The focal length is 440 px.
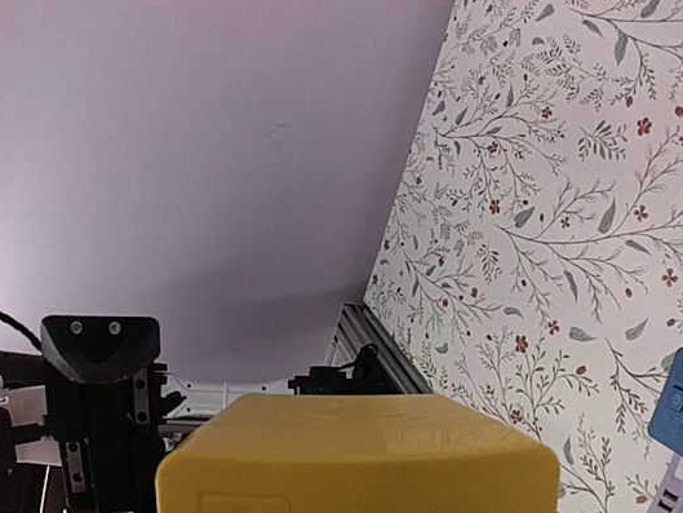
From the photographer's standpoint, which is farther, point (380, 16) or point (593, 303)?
point (380, 16)

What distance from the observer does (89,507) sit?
208mm

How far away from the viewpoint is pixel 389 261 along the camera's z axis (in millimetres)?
707

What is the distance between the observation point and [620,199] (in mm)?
338

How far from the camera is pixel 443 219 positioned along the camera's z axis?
1.925 feet

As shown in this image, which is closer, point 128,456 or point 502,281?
point 128,456

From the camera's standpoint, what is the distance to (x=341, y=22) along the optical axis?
0.62m

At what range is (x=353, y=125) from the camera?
0.70 meters

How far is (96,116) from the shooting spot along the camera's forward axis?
1.842 ft

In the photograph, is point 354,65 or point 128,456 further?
point 354,65

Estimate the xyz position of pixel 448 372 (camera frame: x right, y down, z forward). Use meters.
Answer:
(0.135, 0.146, 0.532)

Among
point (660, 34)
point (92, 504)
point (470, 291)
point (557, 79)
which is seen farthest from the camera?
point (470, 291)

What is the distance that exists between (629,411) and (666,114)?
0.838ft

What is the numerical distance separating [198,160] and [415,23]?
416 mm

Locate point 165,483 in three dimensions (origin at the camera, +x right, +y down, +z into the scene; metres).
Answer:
(-0.025, 0.032, 0.053)

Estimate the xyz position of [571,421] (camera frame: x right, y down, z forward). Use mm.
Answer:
(214, 154, 353)

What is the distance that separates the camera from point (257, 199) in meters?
0.70

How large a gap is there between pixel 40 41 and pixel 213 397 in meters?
0.58

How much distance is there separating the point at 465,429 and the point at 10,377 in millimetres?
307

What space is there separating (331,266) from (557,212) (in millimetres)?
457

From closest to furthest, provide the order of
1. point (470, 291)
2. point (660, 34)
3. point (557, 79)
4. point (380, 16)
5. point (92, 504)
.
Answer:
1. point (92, 504)
2. point (660, 34)
3. point (557, 79)
4. point (470, 291)
5. point (380, 16)

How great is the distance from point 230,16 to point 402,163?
0.38 m

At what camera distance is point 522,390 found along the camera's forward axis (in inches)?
16.43
